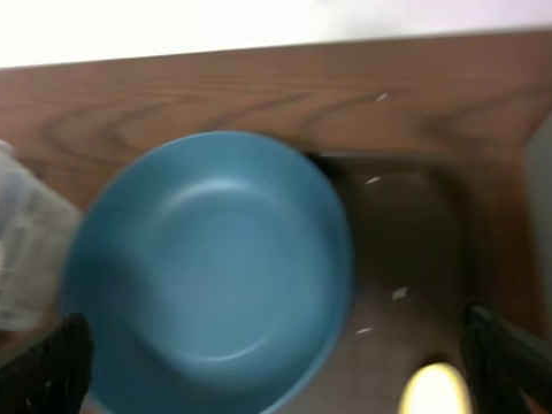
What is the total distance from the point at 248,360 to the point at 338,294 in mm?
80

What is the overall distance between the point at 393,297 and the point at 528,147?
15.2 cm

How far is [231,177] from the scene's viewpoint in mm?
296

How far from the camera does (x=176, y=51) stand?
0.406m

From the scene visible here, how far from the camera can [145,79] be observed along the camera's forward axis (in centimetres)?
40.2

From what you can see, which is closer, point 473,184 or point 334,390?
point 334,390

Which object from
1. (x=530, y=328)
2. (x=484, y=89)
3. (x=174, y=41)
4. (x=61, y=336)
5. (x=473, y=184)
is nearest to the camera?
(x=61, y=336)

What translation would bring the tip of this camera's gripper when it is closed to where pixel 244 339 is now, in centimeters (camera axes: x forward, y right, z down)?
(16.2, -2.0, 5.7)

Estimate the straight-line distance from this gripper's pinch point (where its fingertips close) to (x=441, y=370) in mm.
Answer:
172

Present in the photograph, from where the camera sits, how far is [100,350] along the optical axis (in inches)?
9.88

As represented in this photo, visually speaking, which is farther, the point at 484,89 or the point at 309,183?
the point at 484,89

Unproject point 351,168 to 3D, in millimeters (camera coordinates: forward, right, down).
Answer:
(300, 60, -31)

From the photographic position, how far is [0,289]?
25.7 centimetres

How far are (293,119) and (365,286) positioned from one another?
16.2 cm

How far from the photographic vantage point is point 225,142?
0.282 m

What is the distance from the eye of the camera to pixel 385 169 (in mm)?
293

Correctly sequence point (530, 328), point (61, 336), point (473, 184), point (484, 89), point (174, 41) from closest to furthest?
point (61, 336), point (530, 328), point (473, 184), point (484, 89), point (174, 41)

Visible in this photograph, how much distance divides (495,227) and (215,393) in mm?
219

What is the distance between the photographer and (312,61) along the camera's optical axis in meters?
0.362

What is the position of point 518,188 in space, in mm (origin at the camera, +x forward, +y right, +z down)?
(267, 172, -14)

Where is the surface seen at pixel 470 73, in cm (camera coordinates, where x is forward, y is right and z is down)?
(31.9, 16.6, -11.4)

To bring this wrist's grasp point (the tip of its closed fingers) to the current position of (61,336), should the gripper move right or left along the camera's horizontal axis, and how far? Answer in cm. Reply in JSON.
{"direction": "left", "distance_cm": 4.6}

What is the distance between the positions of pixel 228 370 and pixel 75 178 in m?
0.243

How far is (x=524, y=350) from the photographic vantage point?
74 millimetres

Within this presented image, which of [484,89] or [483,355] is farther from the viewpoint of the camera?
[484,89]

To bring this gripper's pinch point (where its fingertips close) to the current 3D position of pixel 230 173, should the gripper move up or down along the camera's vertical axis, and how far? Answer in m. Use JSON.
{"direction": "up", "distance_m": 0.061}

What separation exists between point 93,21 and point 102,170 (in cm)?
16.2
